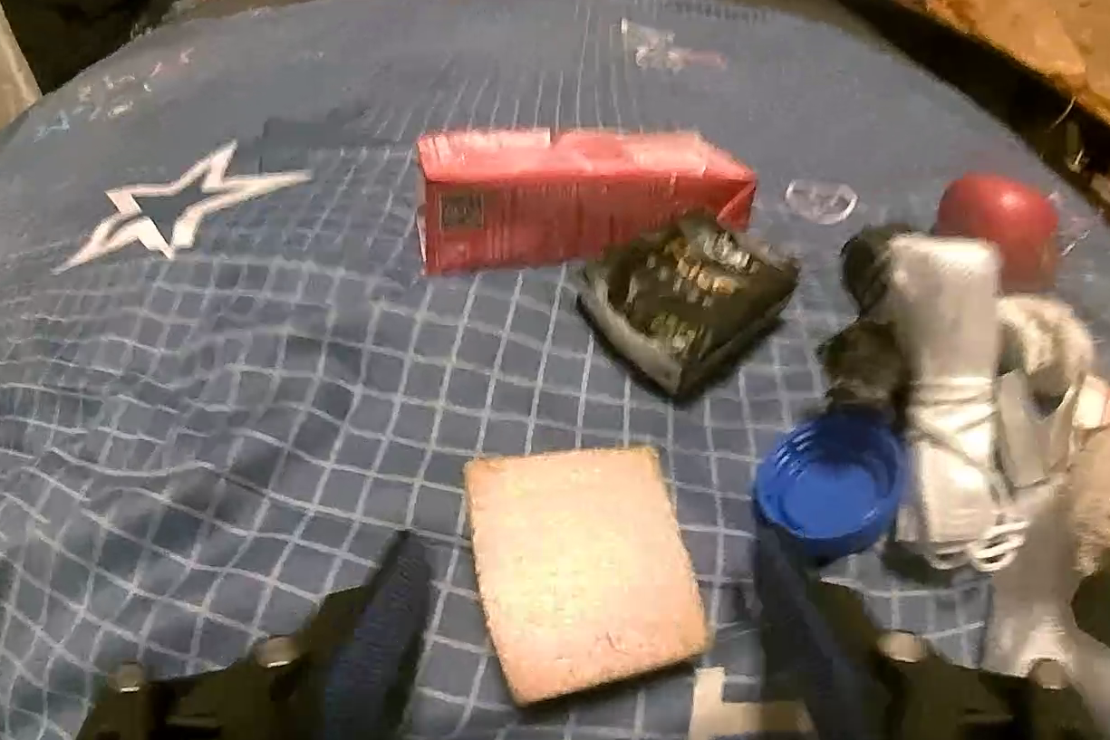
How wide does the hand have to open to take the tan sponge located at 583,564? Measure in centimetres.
About 3.8 centimetres.

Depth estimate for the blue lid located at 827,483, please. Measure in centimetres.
About 13.2 centimetres.

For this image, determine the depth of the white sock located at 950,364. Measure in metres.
About 0.111 metres.

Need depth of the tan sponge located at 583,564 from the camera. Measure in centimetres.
About 9.5 centimetres.

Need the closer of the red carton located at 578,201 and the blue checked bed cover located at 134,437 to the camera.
The blue checked bed cover.

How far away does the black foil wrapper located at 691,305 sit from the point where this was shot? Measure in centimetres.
About 15.7 centimetres.

